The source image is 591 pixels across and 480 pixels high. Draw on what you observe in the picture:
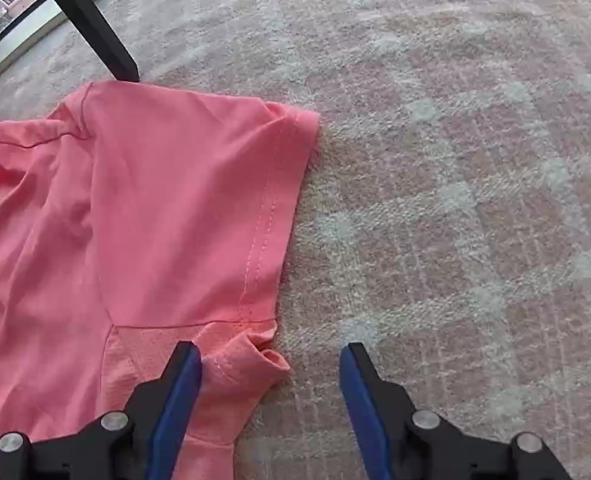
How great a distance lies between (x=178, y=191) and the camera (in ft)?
0.481

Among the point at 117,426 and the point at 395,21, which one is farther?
the point at 395,21

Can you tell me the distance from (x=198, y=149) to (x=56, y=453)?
0.127 meters

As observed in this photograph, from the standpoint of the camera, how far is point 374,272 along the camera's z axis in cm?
12.9

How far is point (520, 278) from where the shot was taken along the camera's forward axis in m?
0.115

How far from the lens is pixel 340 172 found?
5.59 inches

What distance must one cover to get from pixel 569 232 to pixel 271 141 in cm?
12.5

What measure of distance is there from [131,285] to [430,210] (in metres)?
0.121

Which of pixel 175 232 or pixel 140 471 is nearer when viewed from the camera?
pixel 140 471

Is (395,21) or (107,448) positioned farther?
(395,21)

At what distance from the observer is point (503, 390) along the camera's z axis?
10.6cm

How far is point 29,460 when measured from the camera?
55mm

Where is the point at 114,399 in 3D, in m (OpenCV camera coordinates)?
(-0.074, 0.065, 0.127)

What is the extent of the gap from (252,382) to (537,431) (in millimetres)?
108

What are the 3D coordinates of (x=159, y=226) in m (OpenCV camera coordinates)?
(-0.056, -0.006, 0.144)

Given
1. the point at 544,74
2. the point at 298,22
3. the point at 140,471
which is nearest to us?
the point at 140,471

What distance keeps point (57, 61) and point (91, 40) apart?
112 mm

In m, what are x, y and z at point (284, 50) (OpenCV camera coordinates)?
(-0.004, -0.095, 0.166)

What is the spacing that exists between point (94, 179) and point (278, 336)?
0.116 metres

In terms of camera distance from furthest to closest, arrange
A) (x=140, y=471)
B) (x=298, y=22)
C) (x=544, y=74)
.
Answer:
(x=298, y=22), (x=544, y=74), (x=140, y=471)

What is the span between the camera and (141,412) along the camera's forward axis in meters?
0.077

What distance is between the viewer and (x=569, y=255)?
0.365 feet

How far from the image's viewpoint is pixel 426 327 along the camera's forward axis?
11.9 cm
